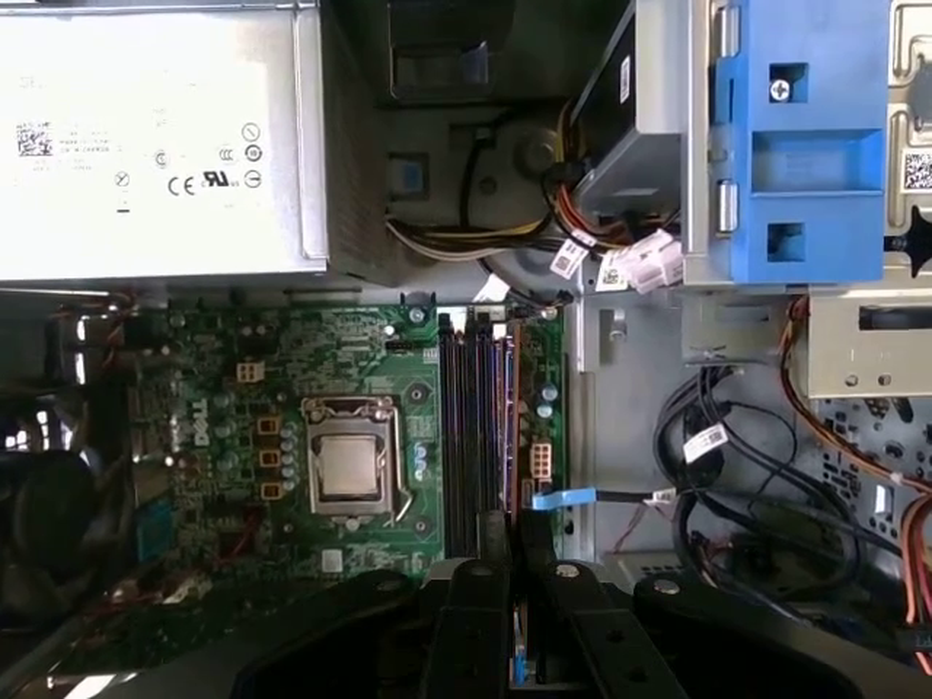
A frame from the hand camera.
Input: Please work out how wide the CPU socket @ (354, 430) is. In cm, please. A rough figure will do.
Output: 5 cm.
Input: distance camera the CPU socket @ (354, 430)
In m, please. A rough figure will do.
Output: 0.32 m.
